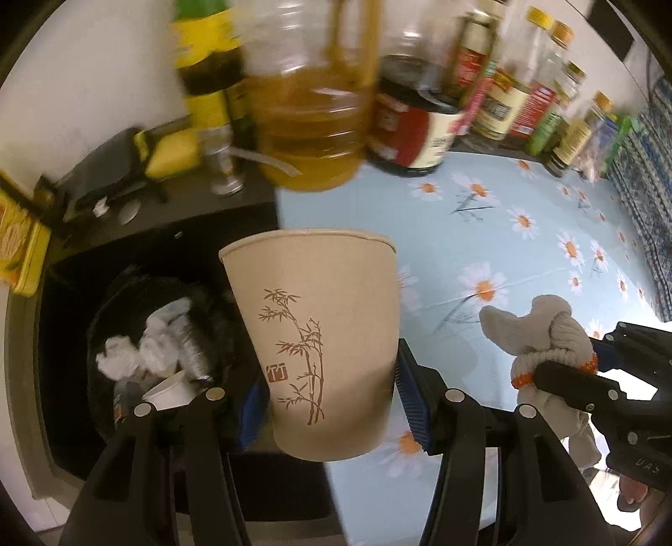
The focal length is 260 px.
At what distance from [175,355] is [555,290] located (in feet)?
1.608

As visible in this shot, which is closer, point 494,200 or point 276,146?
point 276,146

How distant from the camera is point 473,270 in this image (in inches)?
9.20

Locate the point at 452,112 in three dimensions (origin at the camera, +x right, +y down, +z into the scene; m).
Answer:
(0.104, -0.153, 0.183)

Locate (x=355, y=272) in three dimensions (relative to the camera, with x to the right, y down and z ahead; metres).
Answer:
(0.006, -0.003, 0.090)

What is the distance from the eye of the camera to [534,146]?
0.300 meters

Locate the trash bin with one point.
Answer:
[95, 332]

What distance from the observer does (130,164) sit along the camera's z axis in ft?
0.712

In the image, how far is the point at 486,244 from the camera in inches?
9.68

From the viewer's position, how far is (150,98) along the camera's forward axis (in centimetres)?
19.4

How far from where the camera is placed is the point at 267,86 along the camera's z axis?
0.145m

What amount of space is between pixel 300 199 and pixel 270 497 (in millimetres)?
283

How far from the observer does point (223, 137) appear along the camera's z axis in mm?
200

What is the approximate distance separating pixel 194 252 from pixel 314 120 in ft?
0.710

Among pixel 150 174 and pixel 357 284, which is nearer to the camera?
pixel 357 284

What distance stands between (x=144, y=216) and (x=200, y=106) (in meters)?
0.142

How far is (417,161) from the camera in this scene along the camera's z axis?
244mm

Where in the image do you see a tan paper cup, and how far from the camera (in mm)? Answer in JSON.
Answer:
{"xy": [319, 336], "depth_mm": 84}

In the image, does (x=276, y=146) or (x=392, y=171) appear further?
(x=392, y=171)
